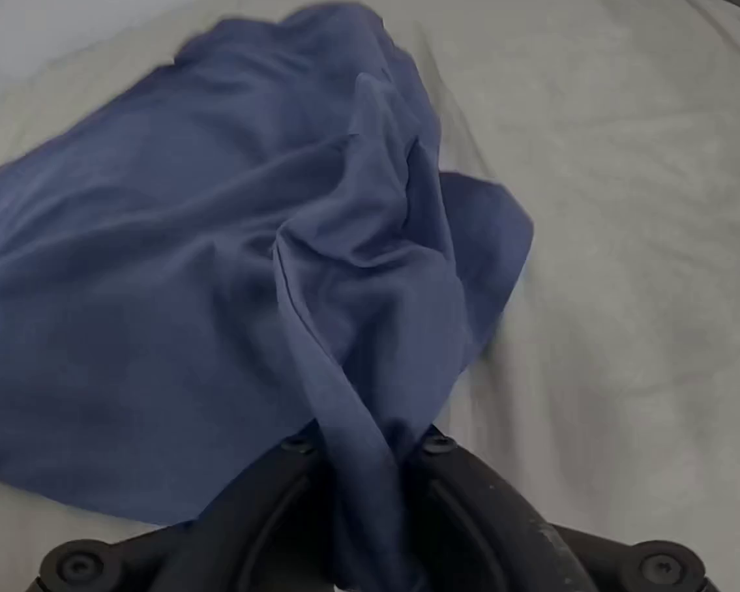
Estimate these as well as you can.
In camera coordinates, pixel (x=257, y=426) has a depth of 13.2 centimeters.
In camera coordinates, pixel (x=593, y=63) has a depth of 21.5 centimeters.
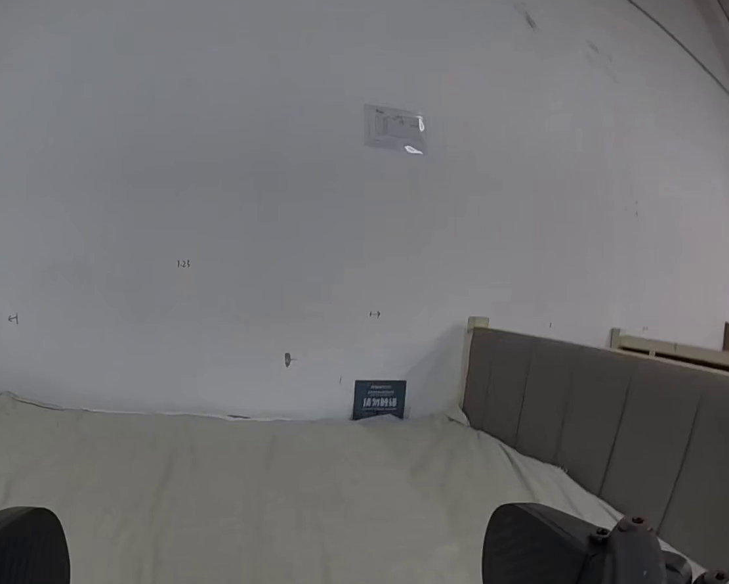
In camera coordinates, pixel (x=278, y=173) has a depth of 112.9 centimeters.
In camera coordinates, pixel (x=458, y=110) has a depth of 130.7 centimeters.
